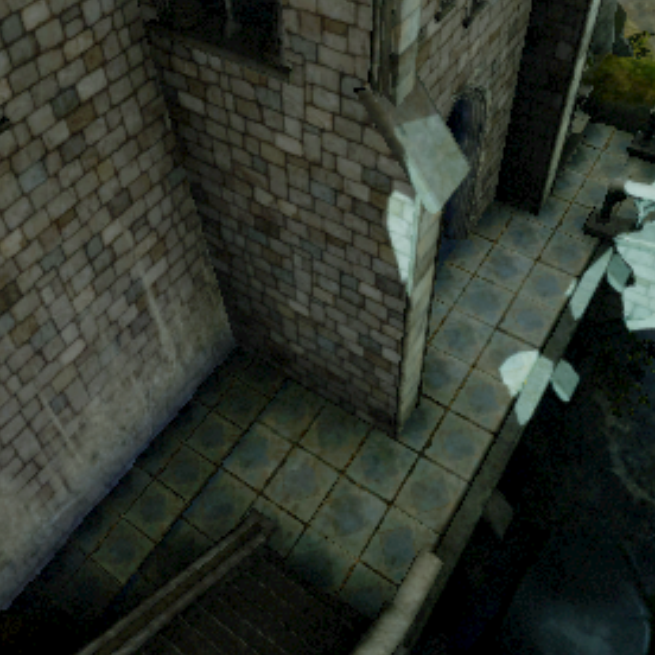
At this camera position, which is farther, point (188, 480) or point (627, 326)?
point (627, 326)

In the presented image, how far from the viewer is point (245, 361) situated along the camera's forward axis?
1536 centimetres

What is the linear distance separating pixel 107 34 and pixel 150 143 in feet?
6.45

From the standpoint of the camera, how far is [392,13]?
786cm

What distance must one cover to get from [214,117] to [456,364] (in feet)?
23.7

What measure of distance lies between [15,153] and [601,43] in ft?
62.1

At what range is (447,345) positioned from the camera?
51.2 ft

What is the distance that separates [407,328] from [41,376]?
5.44 meters

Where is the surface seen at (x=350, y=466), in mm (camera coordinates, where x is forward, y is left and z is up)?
(14151, -346, -2298)

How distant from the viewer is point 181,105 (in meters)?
10.9

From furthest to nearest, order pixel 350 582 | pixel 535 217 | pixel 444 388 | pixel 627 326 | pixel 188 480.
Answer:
1. pixel 627 326
2. pixel 535 217
3. pixel 444 388
4. pixel 188 480
5. pixel 350 582

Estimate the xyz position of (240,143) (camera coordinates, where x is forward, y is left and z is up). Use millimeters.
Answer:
(10738, 1281, 2718)

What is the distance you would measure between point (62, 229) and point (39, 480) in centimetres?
413

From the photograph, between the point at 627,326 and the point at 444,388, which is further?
the point at 627,326

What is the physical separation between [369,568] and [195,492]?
3155 mm

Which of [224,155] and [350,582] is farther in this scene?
[350,582]

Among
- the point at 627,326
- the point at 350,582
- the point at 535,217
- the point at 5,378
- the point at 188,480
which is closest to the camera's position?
the point at 5,378

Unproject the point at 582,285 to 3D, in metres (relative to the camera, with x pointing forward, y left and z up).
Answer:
(16.49, -5.34, 1.01)

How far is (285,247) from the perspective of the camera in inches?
475

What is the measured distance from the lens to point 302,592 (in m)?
12.7

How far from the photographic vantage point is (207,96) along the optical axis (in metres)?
10.4

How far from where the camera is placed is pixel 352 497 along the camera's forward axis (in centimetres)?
1386

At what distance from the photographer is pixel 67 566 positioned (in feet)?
43.0
